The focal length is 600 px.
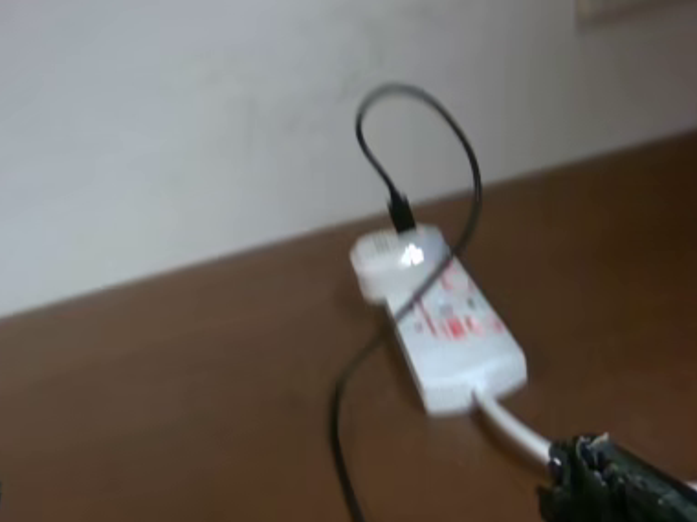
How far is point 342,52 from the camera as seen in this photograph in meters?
0.565

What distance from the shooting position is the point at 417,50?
575mm

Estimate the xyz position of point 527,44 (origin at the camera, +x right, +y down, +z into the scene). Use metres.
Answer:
(0.166, -0.204, 0.588)

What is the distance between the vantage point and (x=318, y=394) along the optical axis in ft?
1.315

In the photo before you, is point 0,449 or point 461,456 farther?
point 0,449

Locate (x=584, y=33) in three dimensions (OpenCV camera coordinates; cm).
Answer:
(21.9, -21.4, 59.1)

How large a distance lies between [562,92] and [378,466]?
43.7cm

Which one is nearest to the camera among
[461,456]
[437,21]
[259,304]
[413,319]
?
[461,456]

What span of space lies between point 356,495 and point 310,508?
0.026 metres

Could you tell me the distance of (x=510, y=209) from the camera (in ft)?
1.895

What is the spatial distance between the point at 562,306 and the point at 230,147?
0.338 m

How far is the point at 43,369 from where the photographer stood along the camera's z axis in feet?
1.658

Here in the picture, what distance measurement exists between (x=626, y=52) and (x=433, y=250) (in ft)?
1.066

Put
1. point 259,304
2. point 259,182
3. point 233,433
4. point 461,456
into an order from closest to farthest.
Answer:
1. point 461,456
2. point 233,433
3. point 259,304
4. point 259,182

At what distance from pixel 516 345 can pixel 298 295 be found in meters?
0.209

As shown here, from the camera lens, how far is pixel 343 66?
1.872 feet

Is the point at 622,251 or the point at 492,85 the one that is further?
the point at 492,85

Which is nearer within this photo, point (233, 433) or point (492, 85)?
point (233, 433)

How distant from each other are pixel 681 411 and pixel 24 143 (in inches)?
22.47

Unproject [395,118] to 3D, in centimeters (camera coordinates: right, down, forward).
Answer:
(4.4, -14.1, 59.9)

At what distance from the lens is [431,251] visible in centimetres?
43.7

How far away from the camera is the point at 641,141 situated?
64.7 cm

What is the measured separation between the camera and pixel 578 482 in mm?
92
